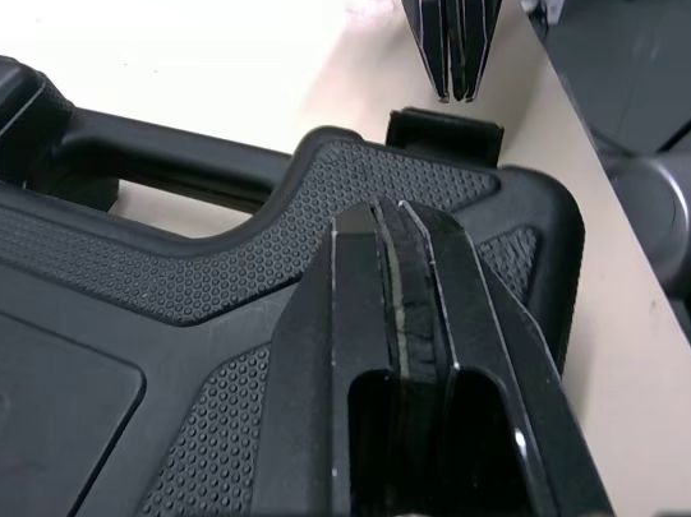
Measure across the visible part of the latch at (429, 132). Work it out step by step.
Real size ≈ 3.1 cm
Opposite edges: (389, 124), (499, 146)
Size in pixels = √((499 - 389)² + (146 - 124)²) = 112 px
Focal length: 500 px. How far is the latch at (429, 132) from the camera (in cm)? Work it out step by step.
Distance from the camera = focal length · real size / size in pixels = 500 · 3.1 / 112 = 13.8 cm
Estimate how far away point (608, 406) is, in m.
0.138
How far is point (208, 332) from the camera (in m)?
0.100
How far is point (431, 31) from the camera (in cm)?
16.6
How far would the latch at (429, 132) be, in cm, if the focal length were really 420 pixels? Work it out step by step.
Distance from the camera = focal length · real size / size in pixels = 420 · 3.1 / 112 = 11.6 cm
